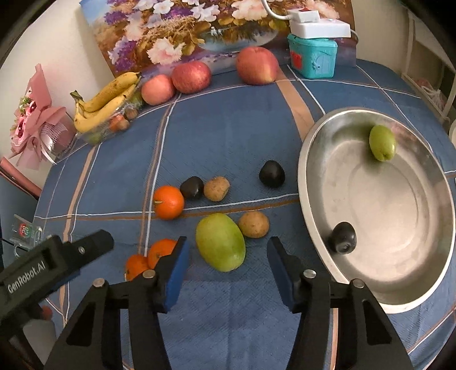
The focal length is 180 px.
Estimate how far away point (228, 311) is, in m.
0.133
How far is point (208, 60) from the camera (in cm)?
29.4
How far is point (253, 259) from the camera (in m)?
0.151
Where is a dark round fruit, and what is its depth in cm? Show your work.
Pixel: (271, 175)
Endpoints: (262, 167), (283, 182)
Span in the image = √((283 - 262)² + (182 - 167)²) = 26 px
Real span ≈ 2.6 cm
Depth = focal length × real span / span in the image = 180 × 2.6 / 26 = 18.0 cm
